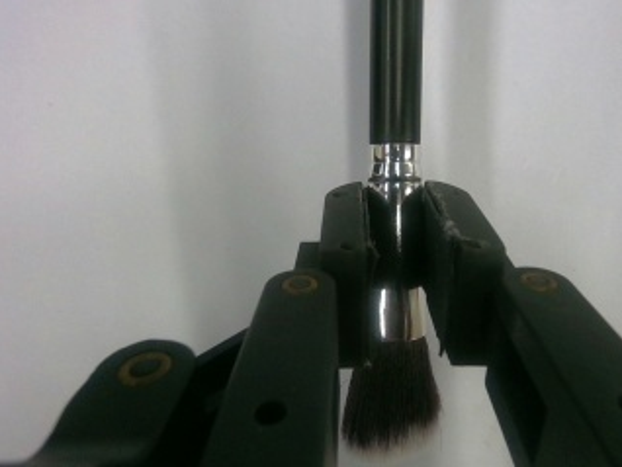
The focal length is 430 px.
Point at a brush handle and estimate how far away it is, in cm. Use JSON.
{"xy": [405, 94], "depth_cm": 8.8}
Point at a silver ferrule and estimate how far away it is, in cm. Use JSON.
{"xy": [396, 169], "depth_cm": 9.0}
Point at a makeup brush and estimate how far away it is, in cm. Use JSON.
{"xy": [394, 405], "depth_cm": 8.9}
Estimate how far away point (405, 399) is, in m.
0.089
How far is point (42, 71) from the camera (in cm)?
14.0
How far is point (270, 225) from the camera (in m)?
0.139
